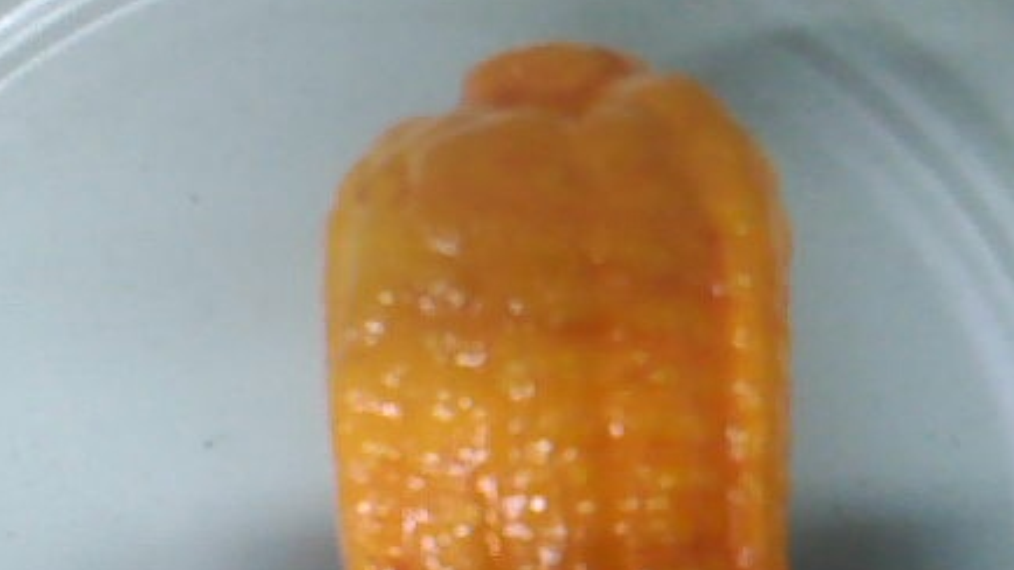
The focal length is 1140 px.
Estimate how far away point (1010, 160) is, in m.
0.13
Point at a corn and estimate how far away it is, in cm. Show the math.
Location: (557, 253)
Opposite edges: (346, 561), (783, 554)
Size in the image = √((783 − 346)² + (561 − 554)²) = 437 px
Actual size ≈ 3.6 cm
Depth = focal length × actual size / size in the image = 1140 × 3.6 / 437 = 9.4 cm
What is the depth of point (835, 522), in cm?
13.0
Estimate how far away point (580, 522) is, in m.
0.09
